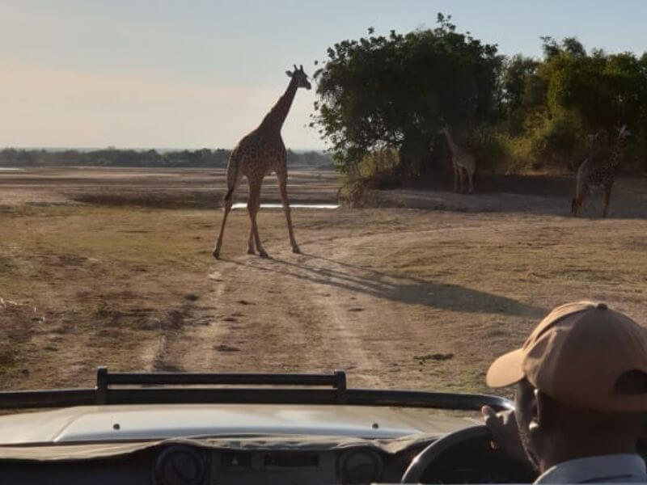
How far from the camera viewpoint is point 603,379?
2260 mm

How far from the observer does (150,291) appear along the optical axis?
41.6 ft

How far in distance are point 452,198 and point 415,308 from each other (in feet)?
55.3

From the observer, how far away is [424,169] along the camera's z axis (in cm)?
3356

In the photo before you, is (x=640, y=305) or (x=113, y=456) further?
(x=640, y=305)

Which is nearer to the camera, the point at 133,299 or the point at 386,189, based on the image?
the point at 133,299

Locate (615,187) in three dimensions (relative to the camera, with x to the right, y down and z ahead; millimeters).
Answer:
(7490, -1419, 32312)

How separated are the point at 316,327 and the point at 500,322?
5.20 ft

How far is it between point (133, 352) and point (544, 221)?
15339mm

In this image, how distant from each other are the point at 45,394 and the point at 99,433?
1.77 ft

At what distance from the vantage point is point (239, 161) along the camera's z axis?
1744 centimetres

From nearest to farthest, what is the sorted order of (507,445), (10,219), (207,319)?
(507,445) < (207,319) < (10,219)

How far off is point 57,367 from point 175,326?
2063 millimetres

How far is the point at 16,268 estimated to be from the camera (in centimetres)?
1401

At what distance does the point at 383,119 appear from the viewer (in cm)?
3128

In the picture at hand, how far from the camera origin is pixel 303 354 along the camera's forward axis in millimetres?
9211

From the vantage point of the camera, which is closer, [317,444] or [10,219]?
[317,444]

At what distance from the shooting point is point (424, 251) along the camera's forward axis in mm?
17094

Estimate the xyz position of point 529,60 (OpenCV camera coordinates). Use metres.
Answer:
(7.32, -6.48, 44.84)

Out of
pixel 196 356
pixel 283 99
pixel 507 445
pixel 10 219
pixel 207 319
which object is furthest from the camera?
pixel 10 219

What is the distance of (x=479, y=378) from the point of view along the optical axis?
27.6ft

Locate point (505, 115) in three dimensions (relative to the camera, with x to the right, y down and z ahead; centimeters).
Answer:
(493, -343, 3422)

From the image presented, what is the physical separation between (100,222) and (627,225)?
9.33 meters
